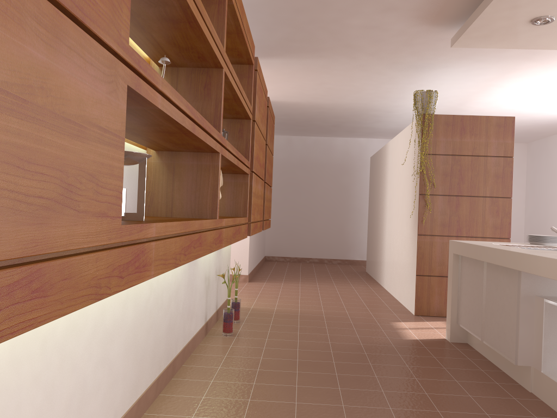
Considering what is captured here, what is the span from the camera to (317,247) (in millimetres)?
9525

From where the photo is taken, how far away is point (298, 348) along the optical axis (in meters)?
3.46

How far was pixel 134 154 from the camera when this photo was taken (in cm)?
119

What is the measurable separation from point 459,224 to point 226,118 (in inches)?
112

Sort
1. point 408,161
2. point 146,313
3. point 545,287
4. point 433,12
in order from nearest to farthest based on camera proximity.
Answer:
point 146,313, point 545,287, point 433,12, point 408,161

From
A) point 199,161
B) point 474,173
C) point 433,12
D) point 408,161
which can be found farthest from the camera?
point 408,161

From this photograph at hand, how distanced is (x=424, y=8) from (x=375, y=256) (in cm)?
448

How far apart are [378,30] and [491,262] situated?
6.89 ft

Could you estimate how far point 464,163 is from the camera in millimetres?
4759

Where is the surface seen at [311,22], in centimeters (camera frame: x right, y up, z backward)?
(27, 149, -387)

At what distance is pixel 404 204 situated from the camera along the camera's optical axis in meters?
5.44

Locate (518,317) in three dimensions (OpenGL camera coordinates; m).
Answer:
(1.37, -0.62, -2.75)

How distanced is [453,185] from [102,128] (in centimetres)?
444

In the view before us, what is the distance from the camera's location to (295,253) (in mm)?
9540

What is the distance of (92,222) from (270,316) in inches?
151

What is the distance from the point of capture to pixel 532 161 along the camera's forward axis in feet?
29.9

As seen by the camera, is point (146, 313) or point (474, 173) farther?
point (474, 173)

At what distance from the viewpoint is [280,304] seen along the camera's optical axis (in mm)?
5077

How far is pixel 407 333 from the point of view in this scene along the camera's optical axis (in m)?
4.03

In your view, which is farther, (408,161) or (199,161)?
(408,161)

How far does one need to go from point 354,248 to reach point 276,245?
1.53 metres

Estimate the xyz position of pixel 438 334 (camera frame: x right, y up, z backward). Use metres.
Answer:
(1.33, -1.05, -4.03)

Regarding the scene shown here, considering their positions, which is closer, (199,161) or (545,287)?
(199,161)
